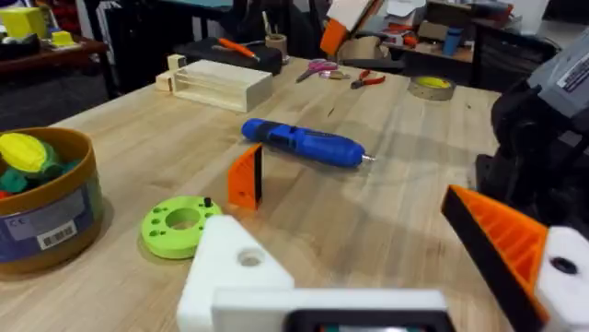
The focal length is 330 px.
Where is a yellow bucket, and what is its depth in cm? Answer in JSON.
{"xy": [41, 207], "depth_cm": 29.4}
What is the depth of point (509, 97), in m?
0.394
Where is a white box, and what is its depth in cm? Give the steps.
Position in the image: (221, 83)
Opposite edges: (172, 76), (271, 95)
Size in the image = sqrt((271 - 172)^2 + (95 - 76)^2) = 101 px
True size ≈ 21.5 cm
Distance = focal length * true size / size in the image = 330 * 21.5 / 101 = 70.2 cm
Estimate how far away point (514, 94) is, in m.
0.389
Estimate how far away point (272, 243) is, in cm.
38.2
